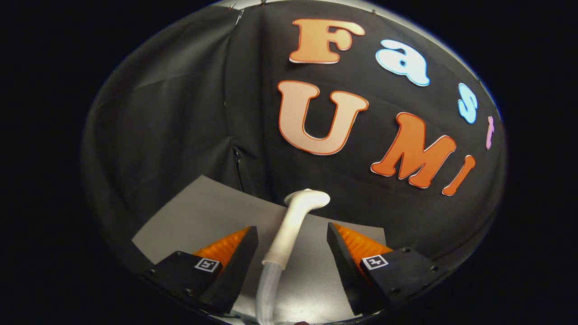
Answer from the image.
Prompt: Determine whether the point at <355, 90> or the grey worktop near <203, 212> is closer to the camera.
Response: Pretty sure it's the grey worktop near <203, 212>.

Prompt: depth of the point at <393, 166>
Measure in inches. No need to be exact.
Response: I'd say 21 in.

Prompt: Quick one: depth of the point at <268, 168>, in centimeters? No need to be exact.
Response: I'd estimate 80 cm.

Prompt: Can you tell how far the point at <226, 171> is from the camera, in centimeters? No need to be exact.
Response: Depth: 75 cm.

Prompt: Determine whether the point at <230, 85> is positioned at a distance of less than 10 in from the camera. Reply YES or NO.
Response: NO

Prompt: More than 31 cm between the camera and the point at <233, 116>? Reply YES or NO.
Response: YES

